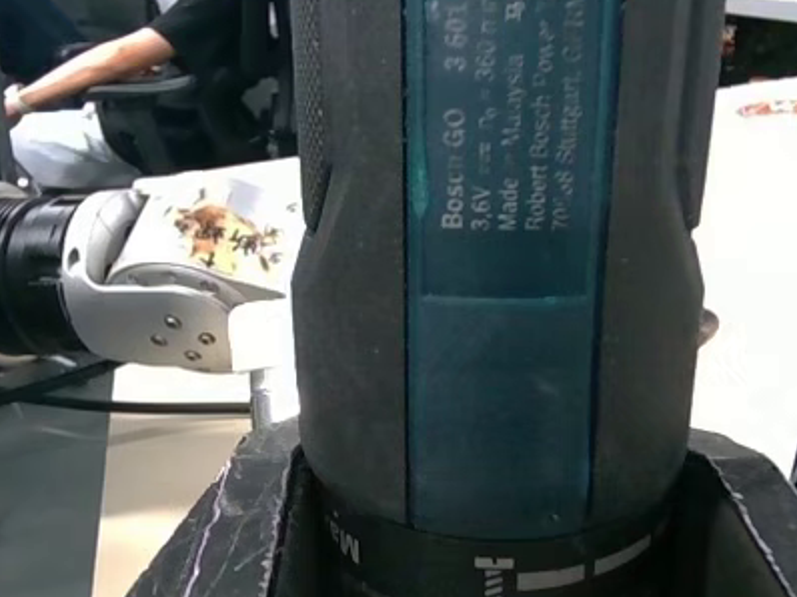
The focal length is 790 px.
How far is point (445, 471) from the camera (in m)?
0.066
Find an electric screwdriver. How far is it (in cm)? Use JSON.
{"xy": [509, 33], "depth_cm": 5.8}
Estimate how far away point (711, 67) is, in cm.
6.4
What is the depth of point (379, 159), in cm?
6.1
